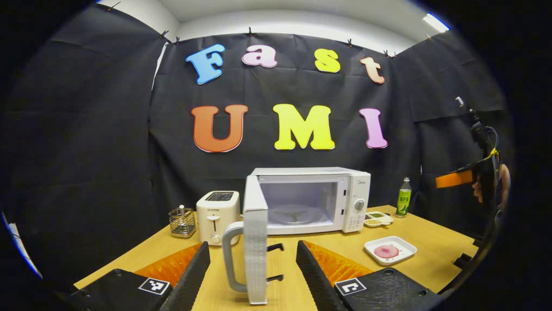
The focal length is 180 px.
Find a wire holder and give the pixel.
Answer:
(182, 221)

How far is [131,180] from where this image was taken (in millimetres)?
666

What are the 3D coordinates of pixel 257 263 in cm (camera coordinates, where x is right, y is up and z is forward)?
(-2.1, -15.8, 18.5)

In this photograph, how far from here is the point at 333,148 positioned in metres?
0.958

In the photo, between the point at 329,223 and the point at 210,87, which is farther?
the point at 210,87

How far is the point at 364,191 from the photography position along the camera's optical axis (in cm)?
52.8

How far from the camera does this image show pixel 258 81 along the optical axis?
37.98 inches

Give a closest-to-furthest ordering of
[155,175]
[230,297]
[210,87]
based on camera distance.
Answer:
[230,297], [155,175], [210,87]

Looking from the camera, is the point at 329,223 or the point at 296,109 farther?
the point at 296,109

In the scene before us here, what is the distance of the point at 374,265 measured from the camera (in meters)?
0.312

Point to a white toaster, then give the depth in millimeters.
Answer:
[218, 216], 451 millimeters

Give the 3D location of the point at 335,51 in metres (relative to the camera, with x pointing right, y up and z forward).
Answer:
(0.462, 0.887, 1.031)

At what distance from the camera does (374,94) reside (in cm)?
101.6

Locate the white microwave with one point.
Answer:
[310, 199]

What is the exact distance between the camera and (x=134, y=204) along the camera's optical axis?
2.166ft

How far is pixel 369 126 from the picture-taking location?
3.184ft

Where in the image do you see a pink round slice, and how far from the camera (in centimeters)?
(385,251), 35.9 centimeters

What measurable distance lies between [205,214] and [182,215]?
0.358ft

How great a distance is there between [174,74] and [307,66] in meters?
0.869

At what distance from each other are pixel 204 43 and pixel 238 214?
127.3 centimetres

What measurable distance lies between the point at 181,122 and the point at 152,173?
1.245 ft
